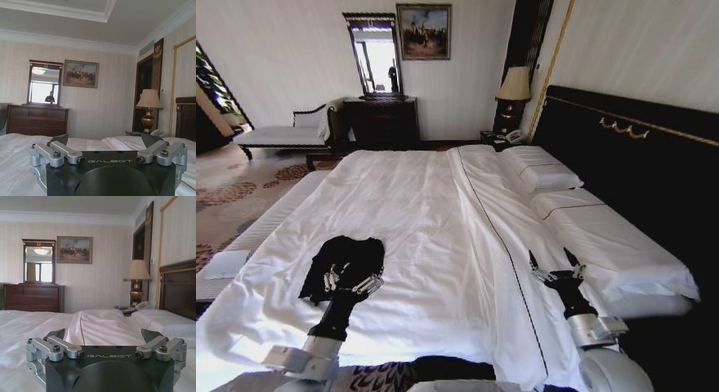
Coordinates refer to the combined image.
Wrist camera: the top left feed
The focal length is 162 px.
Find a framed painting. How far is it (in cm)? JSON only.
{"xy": [80, 74], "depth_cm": 374.4}
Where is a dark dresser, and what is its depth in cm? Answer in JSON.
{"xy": [36, 121], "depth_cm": 314.3}
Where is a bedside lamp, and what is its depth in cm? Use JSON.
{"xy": [148, 108], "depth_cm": 257.3}
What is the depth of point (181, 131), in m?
2.071
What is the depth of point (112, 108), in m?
3.855
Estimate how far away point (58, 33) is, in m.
3.483
